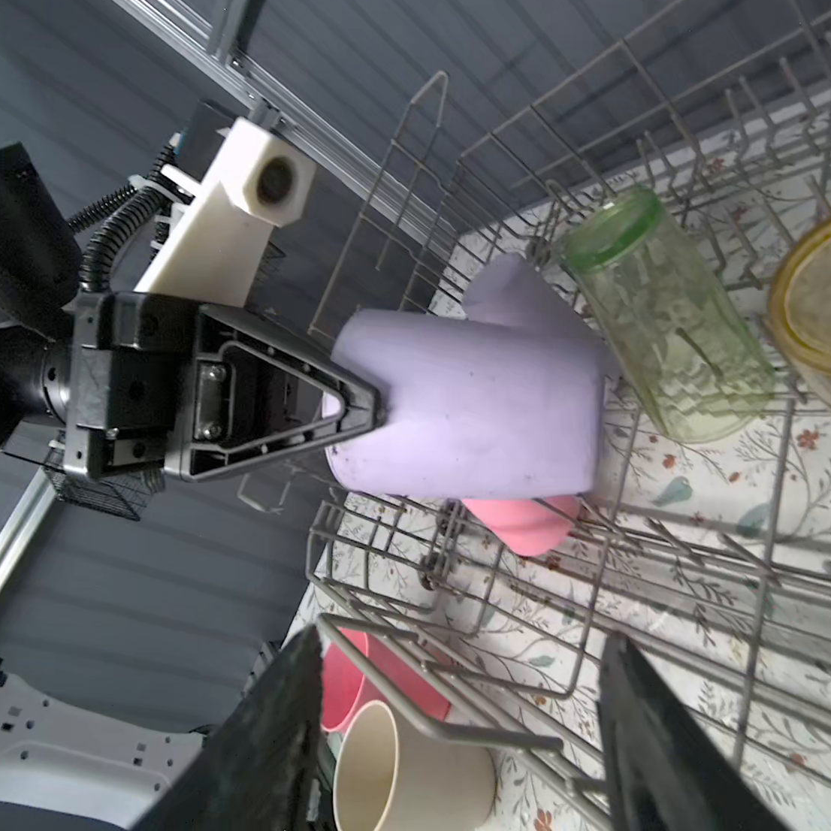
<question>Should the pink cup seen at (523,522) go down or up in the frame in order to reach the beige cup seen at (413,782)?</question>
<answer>down</answer>
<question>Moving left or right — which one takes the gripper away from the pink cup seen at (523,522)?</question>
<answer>left</answer>
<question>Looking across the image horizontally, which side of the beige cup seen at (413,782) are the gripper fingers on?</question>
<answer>right</answer>
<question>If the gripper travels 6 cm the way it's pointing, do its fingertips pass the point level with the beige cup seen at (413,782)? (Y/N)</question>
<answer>N</answer>
